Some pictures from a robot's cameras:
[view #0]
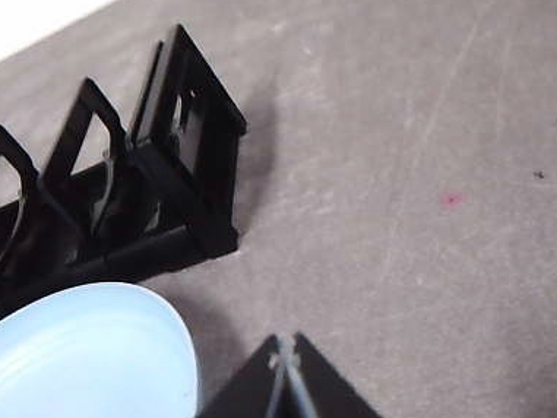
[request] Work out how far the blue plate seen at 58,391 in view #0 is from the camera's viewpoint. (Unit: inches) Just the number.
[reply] 12.2
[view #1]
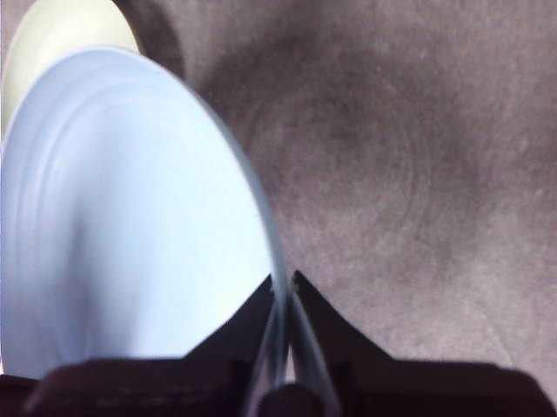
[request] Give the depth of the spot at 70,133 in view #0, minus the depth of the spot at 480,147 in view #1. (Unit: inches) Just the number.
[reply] 7.1
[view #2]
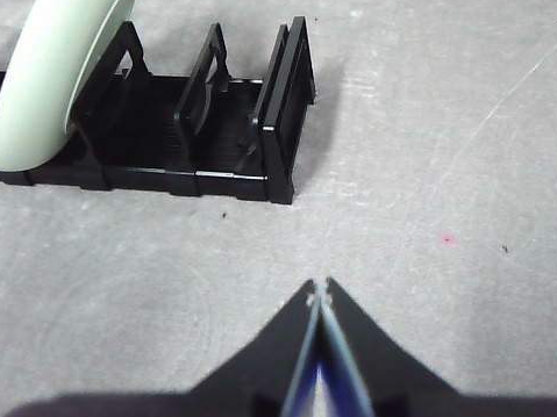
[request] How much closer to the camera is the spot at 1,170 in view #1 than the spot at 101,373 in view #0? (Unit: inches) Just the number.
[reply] 3.8
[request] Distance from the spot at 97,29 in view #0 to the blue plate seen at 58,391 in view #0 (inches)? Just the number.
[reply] 20.2
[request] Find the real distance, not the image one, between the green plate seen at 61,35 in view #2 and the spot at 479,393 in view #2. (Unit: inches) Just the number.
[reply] 11.9
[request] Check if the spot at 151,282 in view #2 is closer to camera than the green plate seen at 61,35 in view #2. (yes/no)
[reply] no
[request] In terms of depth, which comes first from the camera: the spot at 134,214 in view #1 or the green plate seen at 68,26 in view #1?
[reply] spot at 134,214 in view #1
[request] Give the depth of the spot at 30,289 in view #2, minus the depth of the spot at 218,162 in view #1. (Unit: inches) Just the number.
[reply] 8.9
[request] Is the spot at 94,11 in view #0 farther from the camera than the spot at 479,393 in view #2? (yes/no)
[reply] yes
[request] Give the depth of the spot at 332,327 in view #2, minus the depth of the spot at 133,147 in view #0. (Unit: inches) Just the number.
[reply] -8.0
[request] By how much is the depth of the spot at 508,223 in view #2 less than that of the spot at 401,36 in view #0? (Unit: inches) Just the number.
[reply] 2.5
